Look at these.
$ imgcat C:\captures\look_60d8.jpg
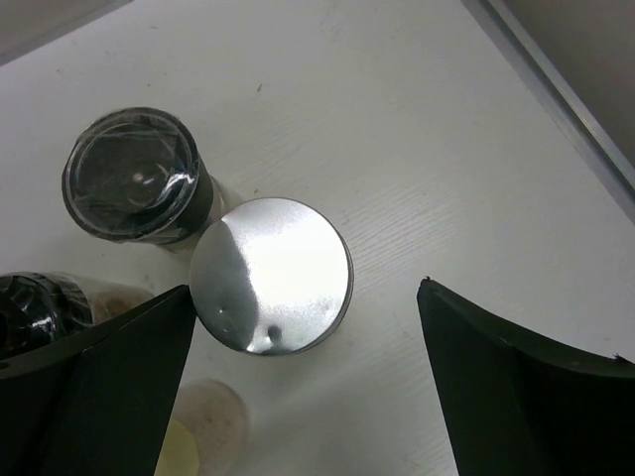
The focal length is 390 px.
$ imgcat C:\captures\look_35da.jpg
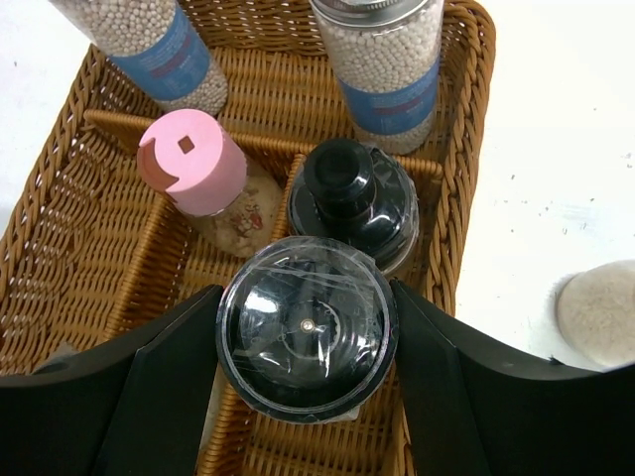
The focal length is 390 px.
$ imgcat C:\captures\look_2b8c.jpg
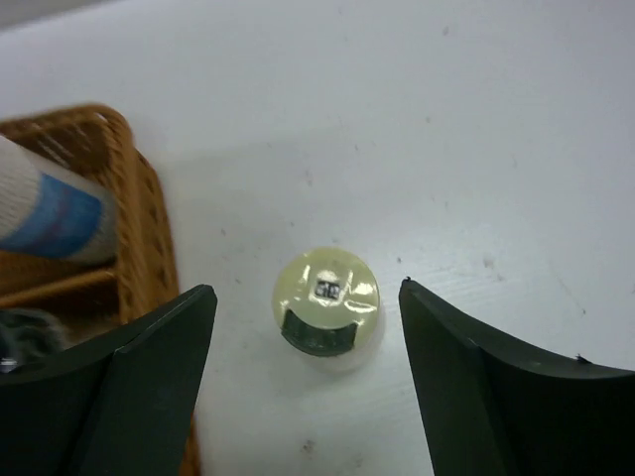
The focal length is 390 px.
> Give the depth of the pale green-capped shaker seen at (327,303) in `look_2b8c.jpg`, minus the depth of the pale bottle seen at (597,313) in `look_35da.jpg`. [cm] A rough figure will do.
-5
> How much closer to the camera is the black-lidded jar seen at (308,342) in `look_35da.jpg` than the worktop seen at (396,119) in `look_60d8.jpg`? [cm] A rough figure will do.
19
